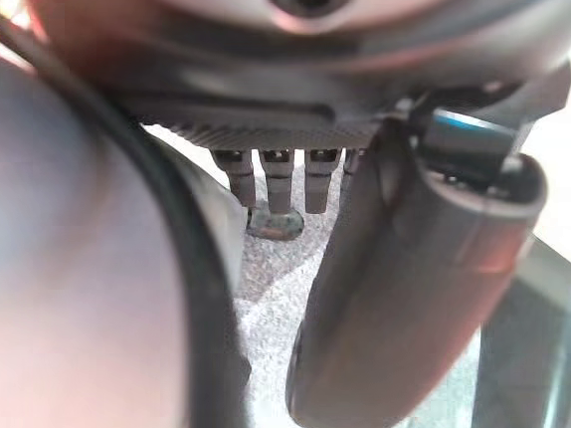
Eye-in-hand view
The surface at (302, 230) appears at a camera distance of 583mm.
The surface at (166, 290) appears at a camera distance of 71mm.
The surface at (397, 339) appears at a camera distance of 62mm.
The surface at (169, 386) appears at a camera distance of 70mm.
